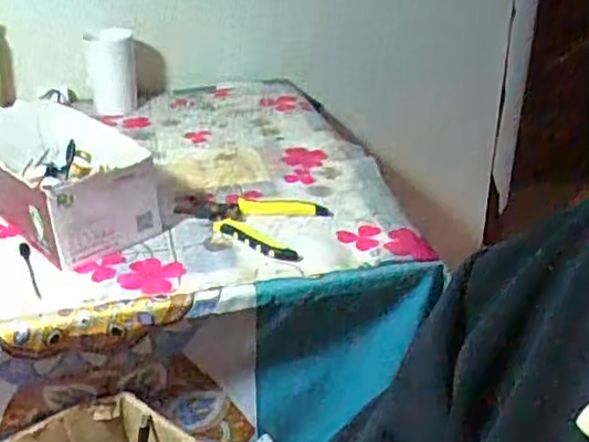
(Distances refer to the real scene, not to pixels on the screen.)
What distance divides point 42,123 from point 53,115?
2.0 cm

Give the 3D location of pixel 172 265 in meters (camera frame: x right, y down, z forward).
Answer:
(-0.125, 0.046, 0.732)

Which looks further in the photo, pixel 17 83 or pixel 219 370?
pixel 17 83

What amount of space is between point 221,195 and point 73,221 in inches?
8.07

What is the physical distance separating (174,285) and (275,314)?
0.349 ft

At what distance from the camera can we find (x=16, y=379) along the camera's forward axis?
68.9 centimetres

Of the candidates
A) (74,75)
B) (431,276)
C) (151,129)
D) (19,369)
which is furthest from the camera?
(74,75)

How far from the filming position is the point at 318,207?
32.63 inches

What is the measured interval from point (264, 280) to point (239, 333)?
6.3cm

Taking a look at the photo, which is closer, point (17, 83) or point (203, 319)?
point (203, 319)

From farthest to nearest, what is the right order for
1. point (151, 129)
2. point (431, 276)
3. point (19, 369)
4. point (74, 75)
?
point (74, 75) → point (151, 129) → point (431, 276) → point (19, 369)

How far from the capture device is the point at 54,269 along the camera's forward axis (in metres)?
0.72

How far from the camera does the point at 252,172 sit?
3.085 feet

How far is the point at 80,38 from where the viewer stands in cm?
101.9

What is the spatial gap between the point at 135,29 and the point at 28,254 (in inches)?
16.78

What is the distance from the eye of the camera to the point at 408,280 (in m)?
0.75

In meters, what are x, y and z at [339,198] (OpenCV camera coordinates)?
(0.053, -0.027, 0.847)

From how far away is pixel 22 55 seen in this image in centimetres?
110.9

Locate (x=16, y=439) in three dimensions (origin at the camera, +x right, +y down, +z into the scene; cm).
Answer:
(-28.3, 22.2, 71.6)

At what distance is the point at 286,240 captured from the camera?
2.517ft

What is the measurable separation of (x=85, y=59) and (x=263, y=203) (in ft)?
1.55

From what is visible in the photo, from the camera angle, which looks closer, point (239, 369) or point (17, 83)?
point (239, 369)

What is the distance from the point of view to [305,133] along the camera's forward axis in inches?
40.15
